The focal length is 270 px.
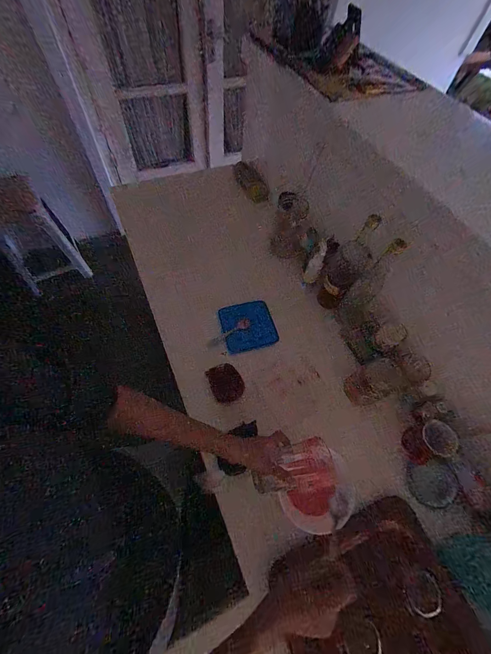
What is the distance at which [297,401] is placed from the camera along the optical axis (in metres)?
0.682

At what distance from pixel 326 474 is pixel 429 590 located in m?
0.233

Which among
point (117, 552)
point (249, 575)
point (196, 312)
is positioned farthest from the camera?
point (196, 312)

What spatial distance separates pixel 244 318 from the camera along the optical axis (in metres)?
0.717

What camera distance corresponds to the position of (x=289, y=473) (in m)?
0.531

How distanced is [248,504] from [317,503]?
0.128 m

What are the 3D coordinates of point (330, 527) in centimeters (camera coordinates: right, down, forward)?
(15.1, 35.6, 48.1)

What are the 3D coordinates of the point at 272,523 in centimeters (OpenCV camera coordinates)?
(5.0, 36.3, 49.8)

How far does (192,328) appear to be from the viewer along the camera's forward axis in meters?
0.700

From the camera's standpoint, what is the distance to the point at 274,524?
0.497 meters

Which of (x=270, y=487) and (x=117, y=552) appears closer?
(x=117, y=552)

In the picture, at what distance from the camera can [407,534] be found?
51.4 cm

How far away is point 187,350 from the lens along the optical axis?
0.697 m

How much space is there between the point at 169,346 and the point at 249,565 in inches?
18.52

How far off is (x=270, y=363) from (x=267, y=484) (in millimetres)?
279

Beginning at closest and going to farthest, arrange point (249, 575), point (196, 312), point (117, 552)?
point (117, 552)
point (249, 575)
point (196, 312)

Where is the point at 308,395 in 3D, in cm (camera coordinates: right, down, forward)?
(15.8, 17.3, 68.3)

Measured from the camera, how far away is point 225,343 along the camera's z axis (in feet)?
2.281

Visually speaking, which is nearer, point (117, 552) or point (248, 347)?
point (117, 552)

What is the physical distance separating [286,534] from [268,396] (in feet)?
0.922

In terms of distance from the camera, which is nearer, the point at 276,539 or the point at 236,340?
the point at 276,539

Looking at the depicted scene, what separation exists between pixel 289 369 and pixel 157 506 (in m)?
0.412

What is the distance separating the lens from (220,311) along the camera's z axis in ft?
2.327
